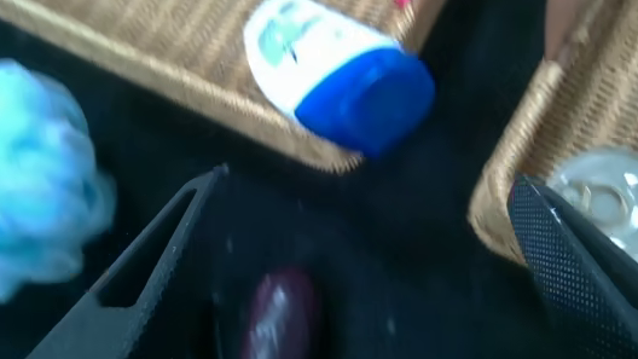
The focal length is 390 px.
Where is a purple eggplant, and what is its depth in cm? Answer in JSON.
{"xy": [285, 304], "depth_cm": 22.5}
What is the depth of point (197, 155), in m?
0.294
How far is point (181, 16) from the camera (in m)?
0.315
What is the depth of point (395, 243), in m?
0.257
